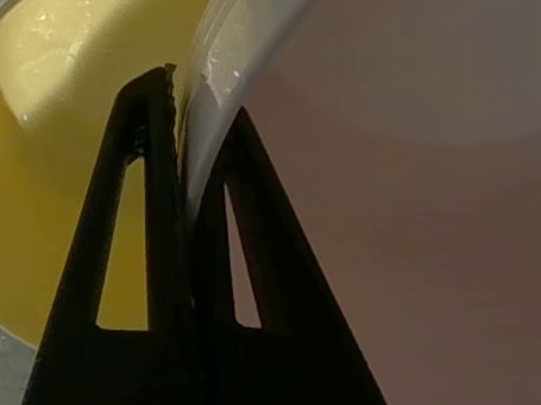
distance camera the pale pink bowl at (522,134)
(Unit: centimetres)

17.7 centimetres from the camera.

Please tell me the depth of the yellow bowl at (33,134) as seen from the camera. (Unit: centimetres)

Close to 19.7 centimetres.

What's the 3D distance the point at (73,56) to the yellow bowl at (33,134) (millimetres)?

26 millimetres or so.

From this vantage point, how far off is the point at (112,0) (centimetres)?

The camera is 17.7 centimetres from the point at (112,0).

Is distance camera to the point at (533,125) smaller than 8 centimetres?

Nope

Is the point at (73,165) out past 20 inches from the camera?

Nope

